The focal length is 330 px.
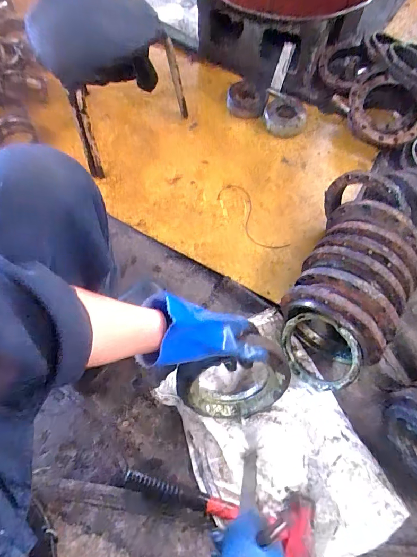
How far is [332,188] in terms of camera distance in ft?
2.46

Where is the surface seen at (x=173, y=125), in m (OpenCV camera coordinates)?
(-0.100, -0.441, 0.940)

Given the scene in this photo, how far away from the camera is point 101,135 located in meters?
0.97

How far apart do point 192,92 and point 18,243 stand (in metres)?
0.89

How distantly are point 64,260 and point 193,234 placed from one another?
0.48 metres

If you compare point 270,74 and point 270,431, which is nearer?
point 270,431

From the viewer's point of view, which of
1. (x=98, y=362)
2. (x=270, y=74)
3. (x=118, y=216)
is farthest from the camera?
(x=270, y=74)

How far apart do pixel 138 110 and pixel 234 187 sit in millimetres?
397

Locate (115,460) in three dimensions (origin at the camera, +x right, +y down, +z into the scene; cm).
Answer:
(-17.1, 33.3, 62.1)

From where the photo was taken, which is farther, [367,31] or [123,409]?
[367,31]

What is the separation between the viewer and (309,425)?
617 mm

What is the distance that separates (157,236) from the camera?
81.4 centimetres

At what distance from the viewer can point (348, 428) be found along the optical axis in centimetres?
62.0

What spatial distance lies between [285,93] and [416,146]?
40.6cm

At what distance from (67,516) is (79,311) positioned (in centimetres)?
47.7

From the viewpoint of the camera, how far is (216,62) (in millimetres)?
1108

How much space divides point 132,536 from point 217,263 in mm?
537

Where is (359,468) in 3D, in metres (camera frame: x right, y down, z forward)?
(0.259, 0.323, 0.577)

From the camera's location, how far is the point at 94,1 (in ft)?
2.48

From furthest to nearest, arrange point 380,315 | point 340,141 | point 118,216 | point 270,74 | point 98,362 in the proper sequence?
point 270,74 > point 340,141 > point 118,216 > point 380,315 > point 98,362

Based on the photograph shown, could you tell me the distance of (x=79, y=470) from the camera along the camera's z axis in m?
0.61

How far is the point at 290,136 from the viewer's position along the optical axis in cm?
94.0

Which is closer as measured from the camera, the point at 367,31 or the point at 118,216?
the point at 118,216
